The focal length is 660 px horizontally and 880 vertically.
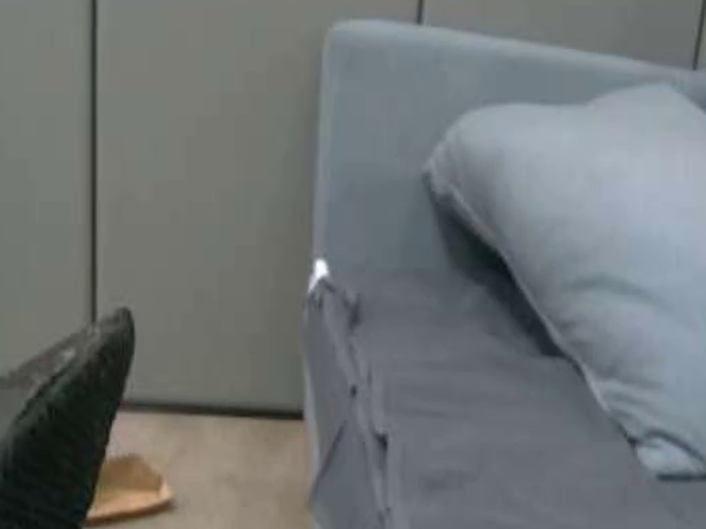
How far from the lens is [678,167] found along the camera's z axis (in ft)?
2.37

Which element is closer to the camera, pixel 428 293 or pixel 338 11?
pixel 428 293

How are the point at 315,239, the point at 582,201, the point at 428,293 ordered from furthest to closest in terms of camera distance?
the point at 315,239, the point at 428,293, the point at 582,201

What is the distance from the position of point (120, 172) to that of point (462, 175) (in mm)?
696

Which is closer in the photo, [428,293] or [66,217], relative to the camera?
[428,293]

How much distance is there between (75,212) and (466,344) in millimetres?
907

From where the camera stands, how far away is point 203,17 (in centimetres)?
125.7

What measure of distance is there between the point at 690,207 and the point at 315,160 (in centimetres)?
81.0

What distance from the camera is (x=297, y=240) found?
136.8 cm

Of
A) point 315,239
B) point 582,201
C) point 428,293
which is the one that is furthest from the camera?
point 315,239

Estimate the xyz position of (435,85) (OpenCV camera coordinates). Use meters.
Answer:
(0.144, -0.232, 1.164)

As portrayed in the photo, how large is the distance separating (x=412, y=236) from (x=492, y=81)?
0.25 metres

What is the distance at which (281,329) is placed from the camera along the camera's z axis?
1.41m

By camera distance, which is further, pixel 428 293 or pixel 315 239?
pixel 315 239

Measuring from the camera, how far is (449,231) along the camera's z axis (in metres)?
1.18

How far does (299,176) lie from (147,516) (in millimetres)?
571

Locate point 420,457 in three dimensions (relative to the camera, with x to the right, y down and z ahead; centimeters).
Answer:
(4.6, 9.8, 44.1)

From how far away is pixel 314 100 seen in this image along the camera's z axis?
1.31 metres

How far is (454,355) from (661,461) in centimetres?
22.8

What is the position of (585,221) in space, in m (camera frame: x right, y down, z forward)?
(0.244, -0.033, 0.691)

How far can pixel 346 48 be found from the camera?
1.16m

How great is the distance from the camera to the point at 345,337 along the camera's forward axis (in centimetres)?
69.0

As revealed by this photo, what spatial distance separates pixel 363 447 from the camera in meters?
0.48
